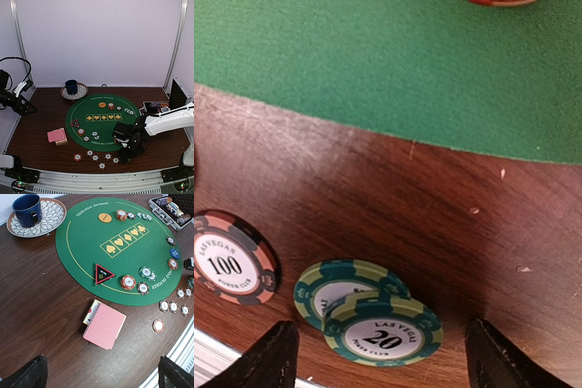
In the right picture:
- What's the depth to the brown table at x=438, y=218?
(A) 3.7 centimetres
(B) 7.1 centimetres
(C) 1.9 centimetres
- B
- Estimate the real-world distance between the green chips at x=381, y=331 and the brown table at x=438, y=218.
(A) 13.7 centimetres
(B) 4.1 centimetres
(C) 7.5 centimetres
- B
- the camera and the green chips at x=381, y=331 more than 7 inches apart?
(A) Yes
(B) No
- B
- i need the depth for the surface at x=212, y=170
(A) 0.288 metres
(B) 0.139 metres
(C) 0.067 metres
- C
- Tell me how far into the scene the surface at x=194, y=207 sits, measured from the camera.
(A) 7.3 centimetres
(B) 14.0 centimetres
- A
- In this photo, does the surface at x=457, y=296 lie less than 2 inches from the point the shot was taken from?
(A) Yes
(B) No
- B
